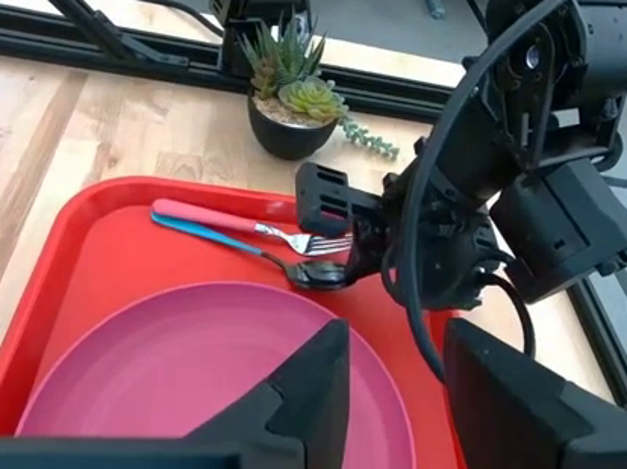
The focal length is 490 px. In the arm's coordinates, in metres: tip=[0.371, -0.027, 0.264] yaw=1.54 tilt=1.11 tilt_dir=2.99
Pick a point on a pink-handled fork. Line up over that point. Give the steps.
Pink-handled fork: pixel (206, 218)
Where the gripper would land: below the picture
Offset right in the picture ≈ -0.087 m
Offset up in the picture ≈ 0.271 m
Picture right, in the arm's axes = (cos(yaw), sin(yaw)) = (cos(1.54), sin(1.54)) = (0.031, 1.000)
Picture up, in the arm's axes = (-sin(yaw), cos(yaw)) = (-1.000, 0.031)
Move = offset right × picture right + offset up × picture up = -0.087 × (0.031, 1.000) + 0.271 × (-1.000, 0.031) = (-0.274, -0.079) m
Goal = tip + move = (0.371, -0.027) + (-0.274, -0.079) = (0.097, -0.106) m
Distance to move = √((-0.274)² + (-0.079)²) = 0.285 m
Lined up already (within 0.02 m)? 0.285 ≥ 0.02, so no
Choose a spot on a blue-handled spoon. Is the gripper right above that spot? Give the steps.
Blue-handled spoon: pixel (240, 245)
Where the gripper would land: below the picture
Offset right in the picture ≈ -0.053 m
Offset up in the picture ≈ 0.246 m
Picture right, in the arm's axes = (cos(yaw), sin(yaw)) = (cos(1.54), sin(1.54)) = (0.031, 1.000)
Picture up, in the arm's axes = (-sin(yaw), cos(yaw)) = (-1.000, 0.031)
Move = offset right × picture right + offset up × picture up = -0.053 × (0.031, 1.000) + 0.246 × (-1.000, 0.031) = (-0.248, -0.045) m
Goal = tip + move = (0.371, -0.027) + (-0.248, -0.045) = (0.123, -0.072) m
Distance to move = √((-0.248)² + (-0.045)²) = 0.252 m
Lined up (within 0.02 m)? 0.252 ≥ 0.02, so no
